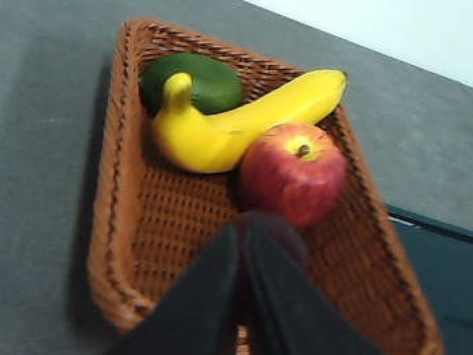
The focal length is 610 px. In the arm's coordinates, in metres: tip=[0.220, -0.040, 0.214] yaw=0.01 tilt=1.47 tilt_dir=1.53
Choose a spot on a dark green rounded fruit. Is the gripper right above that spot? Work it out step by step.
Dark green rounded fruit: at (202, 80)
Going straight down, the gripper lands: below the picture
Error right in the picture ≈ 0.017 m
Error up in the picture ≈ 0.319 m
Picture right, in the arm's axes = (cos(yaw), sin(yaw)) = (cos(0.01), sin(0.01)) = (1.000, 0.010)
Picture up, in the arm's axes = (-sin(yaw), cos(yaw)) = (-0.010, 1.000)
Move = error right × picture right + error up × picture up = 0.017 × (1.000, 0.010) + 0.319 × (-0.010, 1.000) = (0.014, 0.319) m
Goal = tip + move = (0.220, -0.040) + (0.014, 0.319) = (0.234, 0.279) m
Distance to move = √(0.014² + 0.319²) = 0.319 m
Lined up (within 0.02 m)? 0.319 ≥ 0.02, so no
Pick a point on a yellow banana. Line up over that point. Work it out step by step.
Yellow banana: at (246, 126)
Going straight down, the gripper lands: below the picture
Error right in the picture ≈ 0.056 m
Error up in the picture ≈ 0.285 m
Picture right, in the arm's axes = (cos(yaw), sin(yaw)) = (cos(0.01), sin(0.01)) = (1.000, 0.010)
Picture up, in the arm's axes = (-sin(yaw), cos(yaw)) = (-0.010, 1.000)
Move = error right × picture right + error up × picture up = 0.056 × (1.000, 0.010) + 0.285 × (-0.010, 1.000) = (0.053, 0.286) m
Goal = tip + move = (0.220, -0.040) + (0.053, 0.286) = (0.273, 0.246) m
Distance to move = √(0.053² + 0.286²) = 0.291 m
Lined up before the move (within 0.02 m)? 0.291 ≥ 0.02, so no
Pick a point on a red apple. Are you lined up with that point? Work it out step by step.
Red apple: at (293, 172)
Going straight down, the gripper lands: below the picture
Error right in the picture ≈ 0.083 m
Error up in the picture ≈ 0.228 m
Picture right, in the arm's axes = (cos(yaw), sin(yaw)) = (cos(0.01), sin(0.01)) = (1.000, 0.010)
Picture up, in the arm's axes = (-sin(yaw), cos(yaw)) = (-0.010, 1.000)
Move = error right × picture right + error up × picture up = 0.083 × (1.000, 0.010) + 0.228 × (-0.010, 1.000) = (0.081, 0.229) m
Goal = tip + move = (0.220, -0.040) + (0.081, 0.229) = (0.301, 0.189) m
Distance to move = √(0.081² + 0.229²) = 0.243 m
Lined up (within 0.02 m)? 0.243 ≥ 0.02, so no
